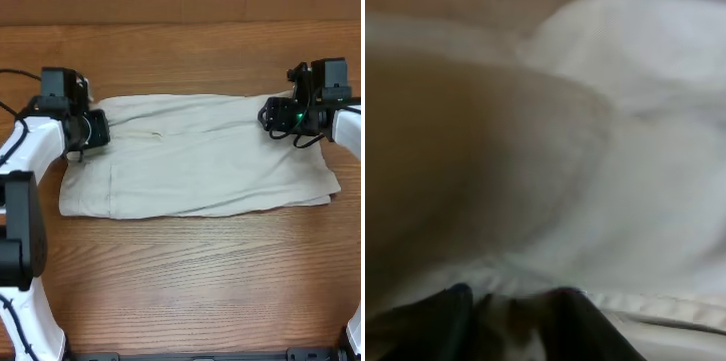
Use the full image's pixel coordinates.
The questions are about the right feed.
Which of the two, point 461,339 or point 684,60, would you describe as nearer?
point 461,339

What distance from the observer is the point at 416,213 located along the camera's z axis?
0.097 meters

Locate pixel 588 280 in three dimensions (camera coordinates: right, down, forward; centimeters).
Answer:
(1.3, 3.1, 11.4)

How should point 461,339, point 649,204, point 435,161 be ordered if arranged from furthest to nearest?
point 649,204 > point 435,161 > point 461,339

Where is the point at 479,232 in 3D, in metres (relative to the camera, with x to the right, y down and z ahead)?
(-0.019, 0.015, 0.102)

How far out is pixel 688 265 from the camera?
124mm

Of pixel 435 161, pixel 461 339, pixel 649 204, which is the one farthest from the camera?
pixel 649 204

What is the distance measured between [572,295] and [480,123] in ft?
0.173

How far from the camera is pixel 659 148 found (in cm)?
12.1

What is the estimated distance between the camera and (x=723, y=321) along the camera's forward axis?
132 mm

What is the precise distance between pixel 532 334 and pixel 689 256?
5.9 cm

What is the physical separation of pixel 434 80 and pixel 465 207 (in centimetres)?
3.7

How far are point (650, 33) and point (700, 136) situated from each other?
39mm

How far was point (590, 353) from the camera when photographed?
0.066 m

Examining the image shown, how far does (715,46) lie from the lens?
0.127 m

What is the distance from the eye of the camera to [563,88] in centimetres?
11.1

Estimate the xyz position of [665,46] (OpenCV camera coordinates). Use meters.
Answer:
(0.039, -0.044, 0.121)

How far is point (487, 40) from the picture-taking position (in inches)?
4.09

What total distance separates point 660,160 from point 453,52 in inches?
2.90

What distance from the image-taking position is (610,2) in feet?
0.378

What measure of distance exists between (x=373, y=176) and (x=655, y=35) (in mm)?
98

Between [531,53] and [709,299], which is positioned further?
[709,299]

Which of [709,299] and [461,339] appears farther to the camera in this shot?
[709,299]
